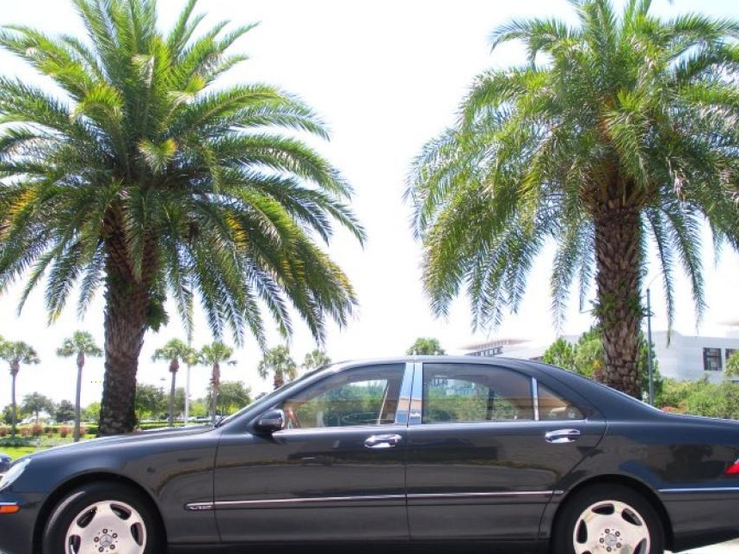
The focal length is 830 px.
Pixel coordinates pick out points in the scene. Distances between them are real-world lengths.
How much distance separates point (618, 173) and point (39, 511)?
9684 mm

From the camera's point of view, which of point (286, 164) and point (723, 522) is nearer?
point (723, 522)

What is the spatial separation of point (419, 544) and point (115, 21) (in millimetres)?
10557

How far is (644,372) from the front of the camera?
197ft

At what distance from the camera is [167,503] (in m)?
5.20

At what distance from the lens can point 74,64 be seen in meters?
12.3

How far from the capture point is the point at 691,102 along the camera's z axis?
11379 millimetres

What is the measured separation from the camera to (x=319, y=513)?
5.15m

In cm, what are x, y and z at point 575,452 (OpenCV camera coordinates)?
(131, 111, 525)

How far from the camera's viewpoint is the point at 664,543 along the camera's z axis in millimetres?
5256

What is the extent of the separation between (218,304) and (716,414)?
147ft

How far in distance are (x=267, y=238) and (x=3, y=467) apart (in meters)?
14.1

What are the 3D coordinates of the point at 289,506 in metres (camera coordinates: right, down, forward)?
(-0.50, 1.43, 5.15)

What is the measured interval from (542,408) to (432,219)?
8193mm

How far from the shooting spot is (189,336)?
42.2 ft

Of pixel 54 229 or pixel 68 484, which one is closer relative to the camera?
pixel 68 484

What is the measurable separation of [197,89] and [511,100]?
15.7 ft

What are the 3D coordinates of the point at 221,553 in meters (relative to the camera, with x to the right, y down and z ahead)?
(-0.94, 1.76, 5.24)

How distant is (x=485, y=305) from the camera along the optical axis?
14.4m

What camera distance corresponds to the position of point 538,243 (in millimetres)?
14595

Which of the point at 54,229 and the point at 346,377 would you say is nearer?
the point at 346,377
